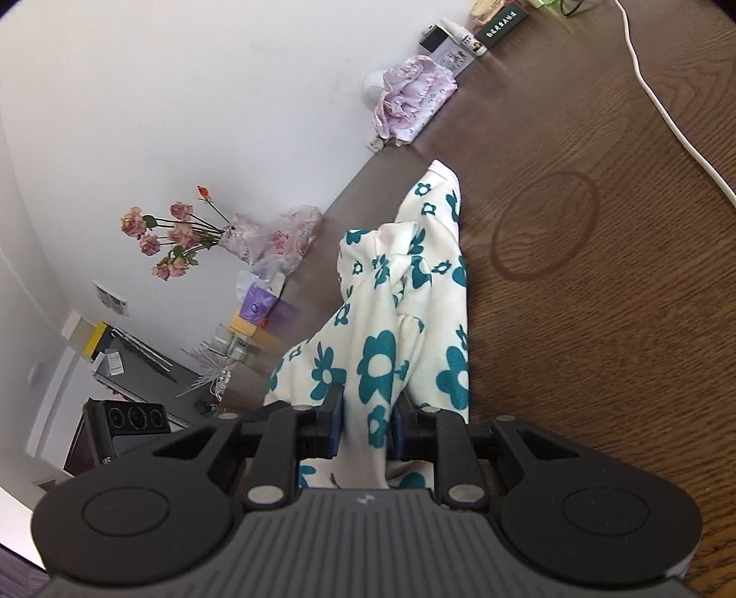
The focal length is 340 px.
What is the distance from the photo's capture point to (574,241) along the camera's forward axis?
14.5cm

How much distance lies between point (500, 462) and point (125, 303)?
275.5 centimetres

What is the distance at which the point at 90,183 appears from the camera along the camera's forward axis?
107.9cm

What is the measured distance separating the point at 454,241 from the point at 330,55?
0.66 metres

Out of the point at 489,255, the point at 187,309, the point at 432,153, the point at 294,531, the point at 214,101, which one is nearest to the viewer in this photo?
the point at 294,531

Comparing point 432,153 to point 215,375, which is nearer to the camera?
point 432,153

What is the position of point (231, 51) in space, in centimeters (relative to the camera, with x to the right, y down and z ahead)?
(-33.2, -62.9, 60.7)

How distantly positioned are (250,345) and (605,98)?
0.98m

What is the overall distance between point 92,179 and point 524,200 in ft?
5.40

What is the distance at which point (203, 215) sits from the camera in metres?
1.01

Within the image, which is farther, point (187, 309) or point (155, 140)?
point (187, 309)

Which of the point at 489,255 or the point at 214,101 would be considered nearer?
the point at 489,255

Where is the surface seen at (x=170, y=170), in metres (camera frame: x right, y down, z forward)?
(-0.673, -0.481, 0.962)

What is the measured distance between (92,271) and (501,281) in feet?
8.44

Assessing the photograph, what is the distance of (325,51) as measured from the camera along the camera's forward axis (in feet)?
1.94

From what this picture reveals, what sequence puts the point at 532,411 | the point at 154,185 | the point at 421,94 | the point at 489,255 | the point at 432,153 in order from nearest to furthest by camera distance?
1. the point at 532,411
2. the point at 489,255
3. the point at 432,153
4. the point at 421,94
5. the point at 154,185

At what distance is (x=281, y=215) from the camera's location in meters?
1.03

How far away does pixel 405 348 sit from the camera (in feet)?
0.51

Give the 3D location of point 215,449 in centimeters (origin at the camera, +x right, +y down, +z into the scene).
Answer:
(-3.6, 3.3, 7.1)

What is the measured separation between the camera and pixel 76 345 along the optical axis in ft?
9.21

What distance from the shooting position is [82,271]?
184.9 cm

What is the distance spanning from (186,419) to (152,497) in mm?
3506

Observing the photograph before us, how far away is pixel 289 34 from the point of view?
0.56 metres
